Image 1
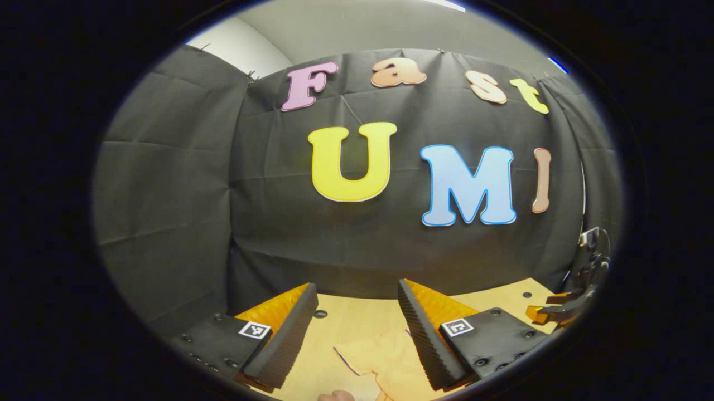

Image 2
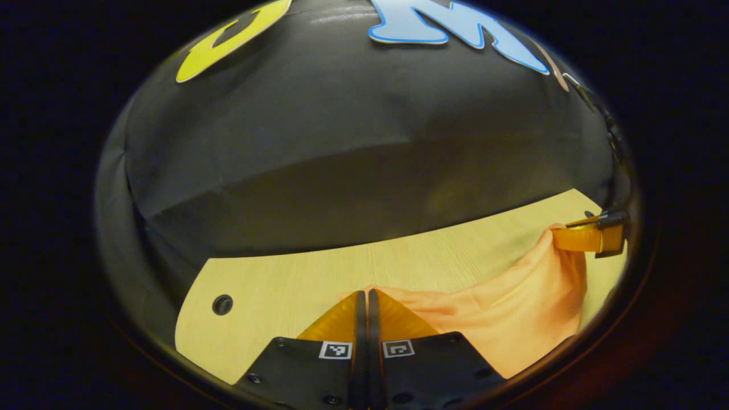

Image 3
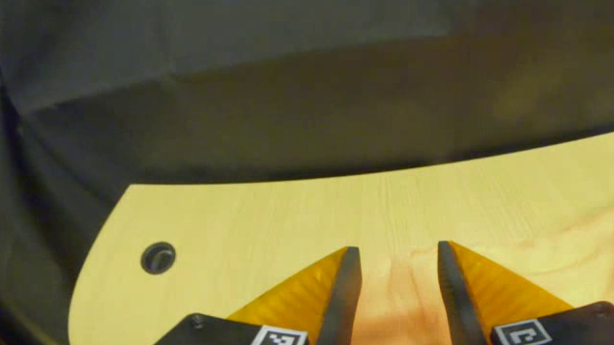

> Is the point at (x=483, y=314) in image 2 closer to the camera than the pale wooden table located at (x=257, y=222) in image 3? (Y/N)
Y
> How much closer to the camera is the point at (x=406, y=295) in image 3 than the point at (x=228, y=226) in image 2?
1.9 inches
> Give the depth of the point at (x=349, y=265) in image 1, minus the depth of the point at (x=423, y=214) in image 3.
14.6 inches
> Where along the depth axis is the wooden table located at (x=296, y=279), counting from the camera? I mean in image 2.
about 10.0 inches
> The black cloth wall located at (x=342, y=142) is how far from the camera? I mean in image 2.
about 9.3 inches
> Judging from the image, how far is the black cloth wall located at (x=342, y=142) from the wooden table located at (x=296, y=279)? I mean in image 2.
about 9.6 inches
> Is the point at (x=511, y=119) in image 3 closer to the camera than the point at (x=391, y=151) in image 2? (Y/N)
N
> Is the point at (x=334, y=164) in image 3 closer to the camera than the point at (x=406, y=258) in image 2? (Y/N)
N
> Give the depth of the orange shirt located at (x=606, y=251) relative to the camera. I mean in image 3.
about 6.9 inches
